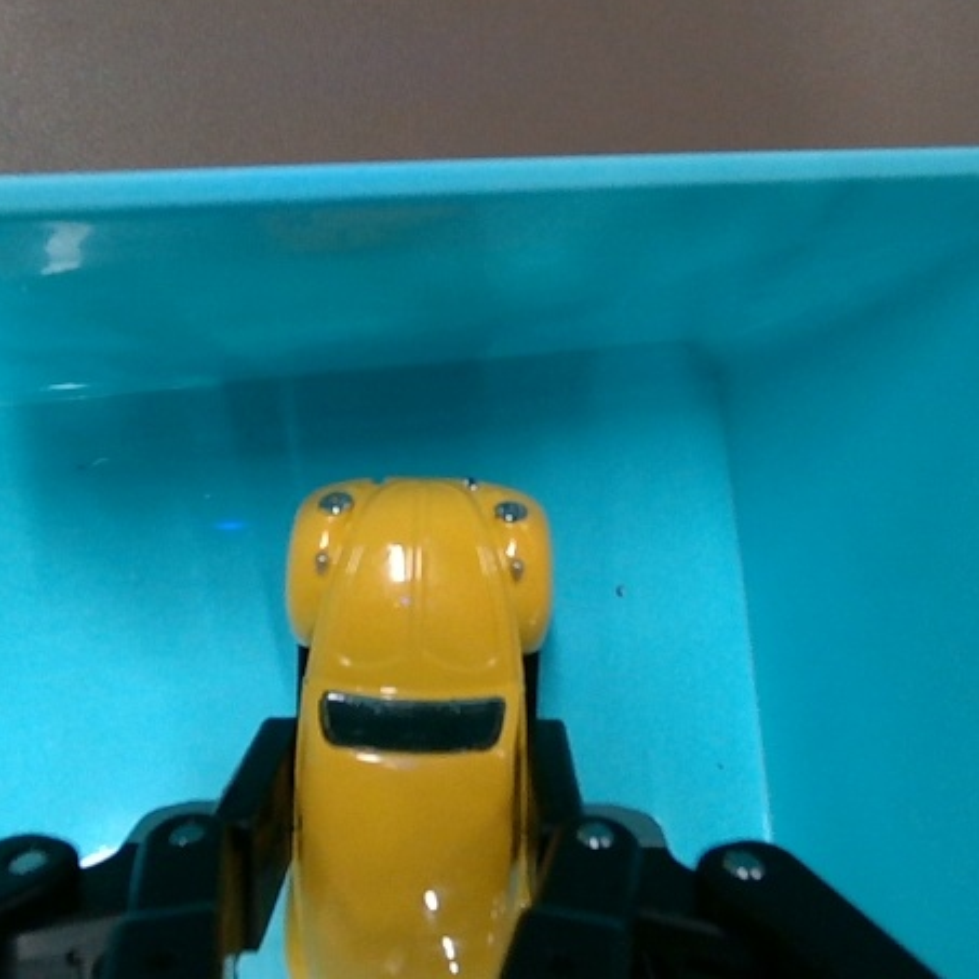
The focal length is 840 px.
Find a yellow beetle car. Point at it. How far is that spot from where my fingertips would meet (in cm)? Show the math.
Where the fingertips would meet: at (417, 768), depth ≈ 16.4 cm
Yellow beetle car: at (413, 744), depth ≈ 13.5 cm
Ahead = object depth - fingertip depth = 13.5 - 16.4 = -2.9 cm
Right of the fingertips ≈ 0.1 cm
Down from the fingertips ≈ -1.4 cm
Total distance = √(ahead² + right² + down²) = √((-2.9)² + 0.1² + (-1.4)²) = 3.2 cm
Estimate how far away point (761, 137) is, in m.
0.232
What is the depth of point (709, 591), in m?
0.231
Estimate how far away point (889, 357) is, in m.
0.176
